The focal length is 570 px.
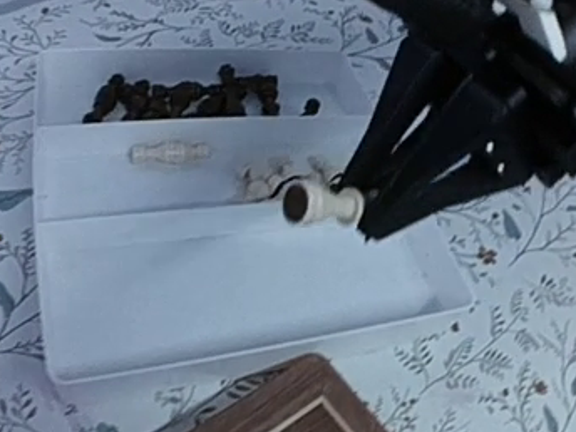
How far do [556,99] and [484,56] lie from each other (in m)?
0.033

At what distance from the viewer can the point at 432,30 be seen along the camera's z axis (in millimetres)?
164

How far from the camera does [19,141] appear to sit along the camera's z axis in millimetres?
392

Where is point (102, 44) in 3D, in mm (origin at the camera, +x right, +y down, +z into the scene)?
(-168, -152, 481)

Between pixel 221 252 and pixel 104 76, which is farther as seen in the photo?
pixel 104 76

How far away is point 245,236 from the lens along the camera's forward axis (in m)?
0.387

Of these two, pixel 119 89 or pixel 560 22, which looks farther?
pixel 119 89

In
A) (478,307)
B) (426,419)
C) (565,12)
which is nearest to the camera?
(565,12)

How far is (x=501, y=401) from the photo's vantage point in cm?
35.5

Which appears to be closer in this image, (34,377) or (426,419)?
(34,377)

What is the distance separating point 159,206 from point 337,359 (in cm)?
15.6

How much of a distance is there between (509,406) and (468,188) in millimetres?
198

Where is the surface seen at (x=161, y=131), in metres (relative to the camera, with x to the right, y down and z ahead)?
(-0.091, -0.060, 0.400)

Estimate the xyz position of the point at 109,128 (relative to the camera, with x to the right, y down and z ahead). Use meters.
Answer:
(-0.124, -0.060, 0.382)

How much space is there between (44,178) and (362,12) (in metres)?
0.412

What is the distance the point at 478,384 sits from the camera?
35.9 centimetres

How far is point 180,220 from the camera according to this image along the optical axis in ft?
1.174

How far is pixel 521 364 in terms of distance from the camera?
1.241 ft

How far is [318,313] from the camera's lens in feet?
1.194

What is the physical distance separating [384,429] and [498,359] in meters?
0.123

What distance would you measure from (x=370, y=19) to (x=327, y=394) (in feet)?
1.499

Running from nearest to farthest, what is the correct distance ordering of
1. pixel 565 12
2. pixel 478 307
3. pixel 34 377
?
pixel 565 12, pixel 34 377, pixel 478 307

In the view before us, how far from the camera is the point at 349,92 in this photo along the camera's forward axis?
0.488 m
